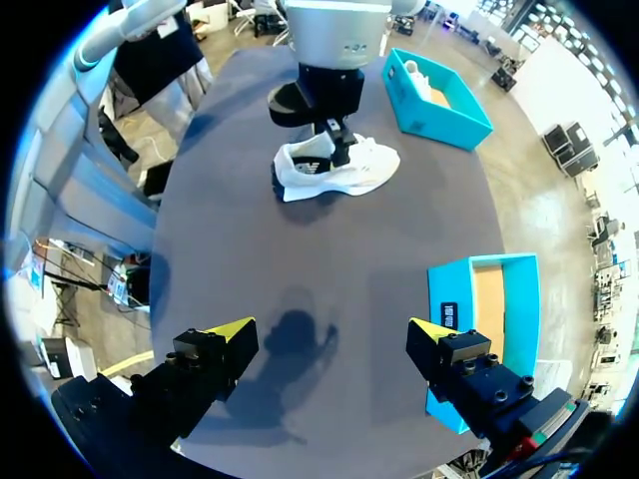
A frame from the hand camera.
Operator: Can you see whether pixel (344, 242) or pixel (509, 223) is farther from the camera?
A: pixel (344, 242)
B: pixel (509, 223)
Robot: B: pixel (509, 223)
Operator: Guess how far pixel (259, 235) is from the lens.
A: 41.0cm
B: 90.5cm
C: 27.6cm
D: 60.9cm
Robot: A: 41.0cm
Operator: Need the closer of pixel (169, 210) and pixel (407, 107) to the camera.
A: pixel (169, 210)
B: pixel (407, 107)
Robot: A: pixel (169, 210)
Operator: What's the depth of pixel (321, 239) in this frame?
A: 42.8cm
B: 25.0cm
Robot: A: 42.8cm
